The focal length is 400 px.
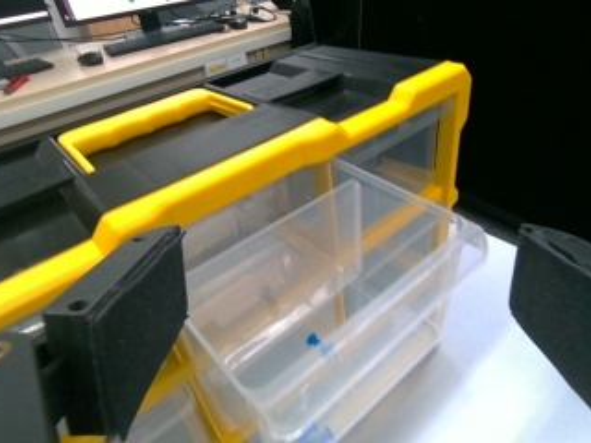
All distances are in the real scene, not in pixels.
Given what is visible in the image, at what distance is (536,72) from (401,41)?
1.296 feet

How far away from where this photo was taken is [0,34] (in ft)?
5.15

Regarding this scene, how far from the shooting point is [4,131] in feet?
3.77

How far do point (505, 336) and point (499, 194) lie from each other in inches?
38.66

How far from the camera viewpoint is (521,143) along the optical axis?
1.13 m

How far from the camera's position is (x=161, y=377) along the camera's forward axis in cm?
21.9

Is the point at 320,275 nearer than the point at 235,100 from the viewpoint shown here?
Yes

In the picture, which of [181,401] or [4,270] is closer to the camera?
[4,270]

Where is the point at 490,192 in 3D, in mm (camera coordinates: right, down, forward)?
(657, -97, 1330)

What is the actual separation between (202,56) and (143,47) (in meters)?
0.26

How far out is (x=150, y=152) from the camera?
0.22 meters

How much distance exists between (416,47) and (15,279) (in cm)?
126.6

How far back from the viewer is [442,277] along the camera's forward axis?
0.15m

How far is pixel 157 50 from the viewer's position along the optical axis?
142.1cm

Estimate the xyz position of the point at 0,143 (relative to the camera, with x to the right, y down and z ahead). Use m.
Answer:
(-0.833, -0.222, 1.152)

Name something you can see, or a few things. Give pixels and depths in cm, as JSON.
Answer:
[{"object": "keyboard", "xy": [165, 32], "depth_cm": 156.4}]

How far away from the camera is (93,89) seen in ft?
4.03

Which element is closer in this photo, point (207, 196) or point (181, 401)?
point (207, 196)
